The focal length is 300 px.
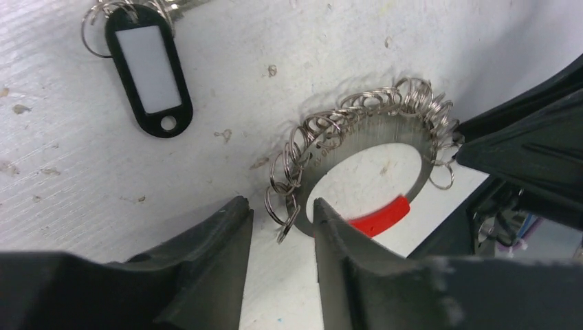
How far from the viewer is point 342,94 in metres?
0.165

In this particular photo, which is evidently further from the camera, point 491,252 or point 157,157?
point 491,252

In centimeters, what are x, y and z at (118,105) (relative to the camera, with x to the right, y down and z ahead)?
(-6.4, -2.4, 11.1)

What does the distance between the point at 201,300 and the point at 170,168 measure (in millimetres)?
71

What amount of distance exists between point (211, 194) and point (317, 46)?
9.0cm

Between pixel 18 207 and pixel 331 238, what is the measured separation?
4.30 inches

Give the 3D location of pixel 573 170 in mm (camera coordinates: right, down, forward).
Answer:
(159, 1, 165)

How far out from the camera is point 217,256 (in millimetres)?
85

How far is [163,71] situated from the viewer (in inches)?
4.53

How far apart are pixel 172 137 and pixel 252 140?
3.7 centimetres

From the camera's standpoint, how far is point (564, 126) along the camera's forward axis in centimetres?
16.0

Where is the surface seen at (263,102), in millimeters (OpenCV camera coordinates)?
(-12, -32, 142)

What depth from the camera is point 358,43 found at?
6.34 inches

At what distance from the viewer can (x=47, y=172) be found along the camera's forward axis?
0.105 metres

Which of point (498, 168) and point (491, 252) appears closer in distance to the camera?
point (498, 168)

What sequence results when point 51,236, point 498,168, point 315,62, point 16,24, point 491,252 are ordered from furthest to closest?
1. point 491,252
2. point 498,168
3. point 315,62
4. point 51,236
5. point 16,24

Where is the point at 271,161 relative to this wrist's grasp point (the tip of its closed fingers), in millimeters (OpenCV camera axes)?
(-4, -20, 5)

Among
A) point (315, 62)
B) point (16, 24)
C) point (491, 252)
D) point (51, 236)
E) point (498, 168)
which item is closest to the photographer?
point (16, 24)

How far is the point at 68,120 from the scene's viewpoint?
104 mm

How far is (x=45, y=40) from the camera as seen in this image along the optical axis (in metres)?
0.095

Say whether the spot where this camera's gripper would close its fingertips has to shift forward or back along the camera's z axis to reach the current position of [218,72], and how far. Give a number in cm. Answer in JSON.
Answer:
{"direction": "back", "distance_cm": 2.3}

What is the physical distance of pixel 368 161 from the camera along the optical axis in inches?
7.62

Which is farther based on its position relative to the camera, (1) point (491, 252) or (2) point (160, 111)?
(1) point (491, 252)

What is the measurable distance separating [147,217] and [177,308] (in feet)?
0.269

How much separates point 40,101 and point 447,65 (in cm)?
22.8

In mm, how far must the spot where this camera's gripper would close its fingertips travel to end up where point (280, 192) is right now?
14

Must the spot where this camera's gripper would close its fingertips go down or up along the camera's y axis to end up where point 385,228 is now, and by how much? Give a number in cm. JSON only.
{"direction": "down", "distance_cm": 2.8}
